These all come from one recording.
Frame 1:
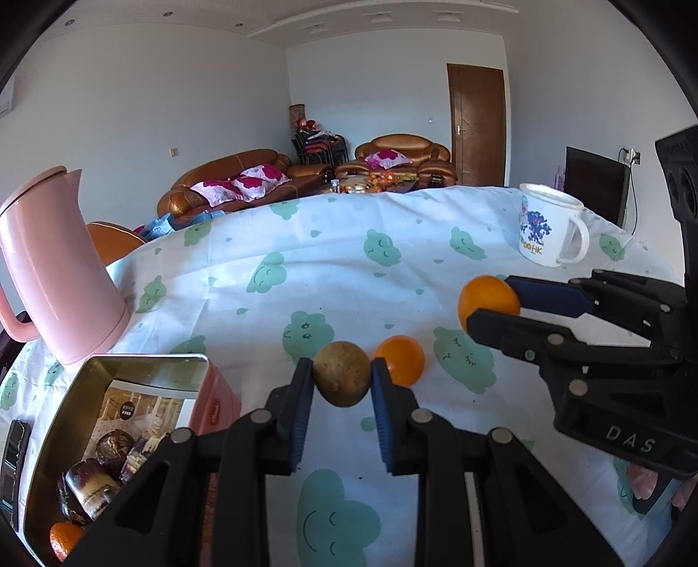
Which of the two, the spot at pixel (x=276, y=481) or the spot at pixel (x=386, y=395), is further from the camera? The spot at pixel (x=276, y=481).
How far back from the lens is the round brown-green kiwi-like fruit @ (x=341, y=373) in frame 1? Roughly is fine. 4 inches.
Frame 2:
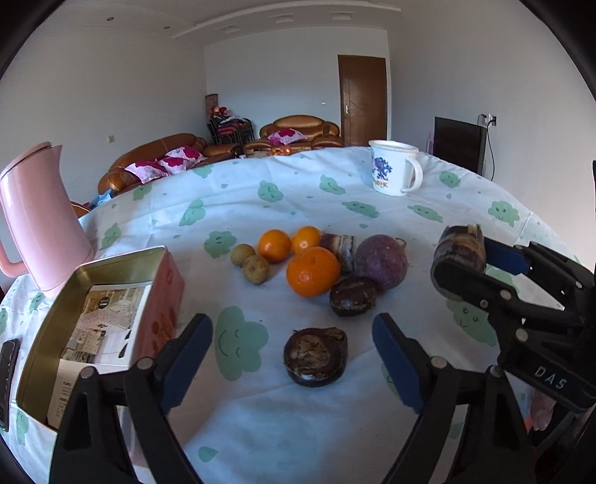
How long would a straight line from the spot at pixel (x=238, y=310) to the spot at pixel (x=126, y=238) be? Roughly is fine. 11 inches.
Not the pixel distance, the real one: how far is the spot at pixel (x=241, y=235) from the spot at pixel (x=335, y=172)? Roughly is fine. 10 inches.
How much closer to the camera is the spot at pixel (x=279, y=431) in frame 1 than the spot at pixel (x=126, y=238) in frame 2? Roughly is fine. 10 inches.
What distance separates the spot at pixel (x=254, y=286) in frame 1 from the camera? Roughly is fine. 12 inches.
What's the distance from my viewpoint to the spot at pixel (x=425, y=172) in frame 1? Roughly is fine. 113 inches.
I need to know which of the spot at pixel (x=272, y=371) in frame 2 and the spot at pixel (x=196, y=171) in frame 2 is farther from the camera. The spot at pixel (x=196, y=171) in frame 2.
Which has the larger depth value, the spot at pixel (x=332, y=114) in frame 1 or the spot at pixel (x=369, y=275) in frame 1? The spot at pixel (x=332, y=114) in frame 1.
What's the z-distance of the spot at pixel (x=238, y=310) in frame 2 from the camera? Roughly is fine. 8 inches.
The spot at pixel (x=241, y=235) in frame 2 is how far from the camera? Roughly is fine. 12 inches.
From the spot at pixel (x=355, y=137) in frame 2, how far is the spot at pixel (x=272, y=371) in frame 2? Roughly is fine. 176 inches.
